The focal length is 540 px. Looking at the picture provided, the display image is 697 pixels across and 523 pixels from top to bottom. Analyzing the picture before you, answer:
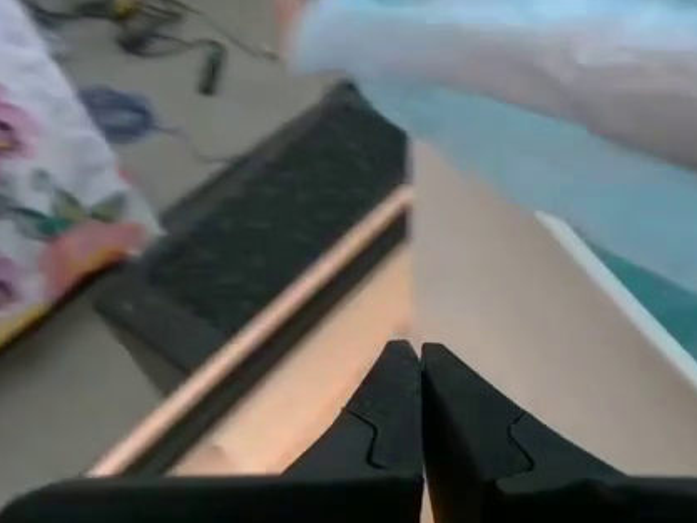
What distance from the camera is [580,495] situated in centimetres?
4.2

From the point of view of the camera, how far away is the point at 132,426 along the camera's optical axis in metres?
1.211

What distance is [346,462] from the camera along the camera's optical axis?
60 millimetres

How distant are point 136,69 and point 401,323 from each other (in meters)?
2.066

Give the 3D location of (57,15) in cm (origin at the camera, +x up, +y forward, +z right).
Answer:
(105.5, 240.5, -124.6)

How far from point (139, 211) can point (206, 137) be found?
69.2 cm

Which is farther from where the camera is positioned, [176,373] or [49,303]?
[49,303]

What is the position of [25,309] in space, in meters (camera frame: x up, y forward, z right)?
(-0.106, 1.202, -0.698)

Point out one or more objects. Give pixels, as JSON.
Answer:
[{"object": "puffed bag", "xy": [641, 86]}]

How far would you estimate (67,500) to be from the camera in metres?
0.035

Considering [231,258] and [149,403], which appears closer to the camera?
[231,258]

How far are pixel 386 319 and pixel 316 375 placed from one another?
7.6 cm

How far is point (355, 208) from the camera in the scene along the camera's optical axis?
0.875 m

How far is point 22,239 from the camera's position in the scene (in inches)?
44.15

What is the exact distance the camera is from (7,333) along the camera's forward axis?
1198 mm

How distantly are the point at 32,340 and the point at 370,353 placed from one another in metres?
1.189

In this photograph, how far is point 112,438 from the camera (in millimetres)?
1198
